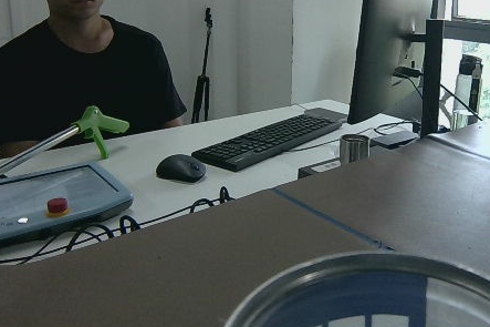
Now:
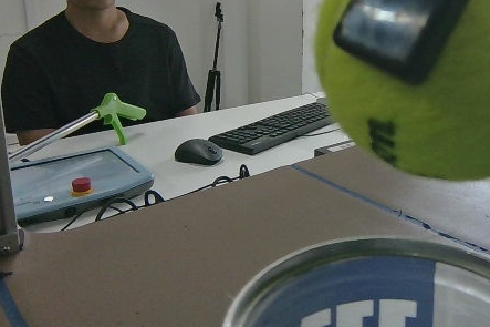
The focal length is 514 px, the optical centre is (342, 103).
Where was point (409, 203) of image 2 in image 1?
[390, 232]
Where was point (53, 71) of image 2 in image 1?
[34, 82]
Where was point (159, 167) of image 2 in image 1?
[140, 184]
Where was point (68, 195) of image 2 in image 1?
[42, 216]
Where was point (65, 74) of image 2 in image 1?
[46, 86]
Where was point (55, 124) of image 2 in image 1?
[39, 135]
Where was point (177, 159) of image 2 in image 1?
[159, 175]
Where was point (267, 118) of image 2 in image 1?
[252, 131]
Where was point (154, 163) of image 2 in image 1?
[135, 179]
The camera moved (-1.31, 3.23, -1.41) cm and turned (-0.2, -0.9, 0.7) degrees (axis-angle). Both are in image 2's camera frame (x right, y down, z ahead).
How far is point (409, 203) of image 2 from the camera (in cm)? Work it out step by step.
Match in image 1: (390, 232)
Lens distortion: small
With the camera's turn undone = (390, 232) rotated by (0.2, 0.9, -0.7) degrees = (400, 230)
Disparity in y = 230 - 203 = 27 px
Pixels from centre = 230 - 103 = 127 px
Depth = (focal length * move down - pixels from centre * move ahead) / disparity = (514 * 3.23 - 127 * (-1.41)) / 27 = (1660.22 - (-179.07)) / 27 = 1839.29 / 27 = 68.1 cm
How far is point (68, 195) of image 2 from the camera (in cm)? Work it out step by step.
Match in image 1: (42, 216)
Lens distortion: small
With the camera's turn undone = (42, 216) rotated by (0.2, 0.9, -0.7) degrees = (54, 217)
Disparity in y = 217 - 195 = 22 px
Pixels from centre = 217 - 103 = 114 px
Depth = (focal length * move down - pixels from centre * move ahead) / disparity = (514 * 3.23 - 114 * (-1.41)) / 22 = (1660.22 - (-160.74)) / 22 = 1820.96 / 22 = 82.8 cm
